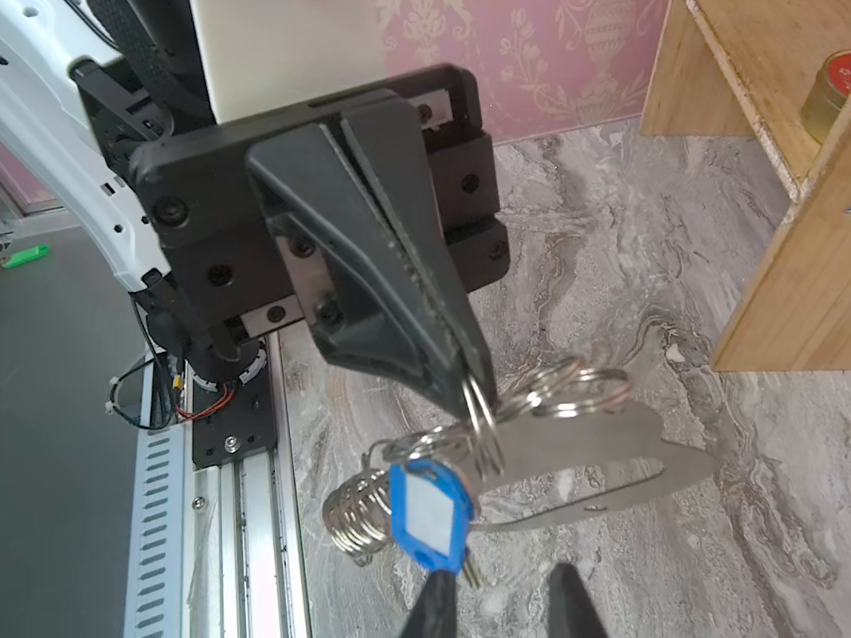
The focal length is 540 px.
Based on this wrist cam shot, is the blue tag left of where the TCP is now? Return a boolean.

true

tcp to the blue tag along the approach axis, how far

2.5 cm

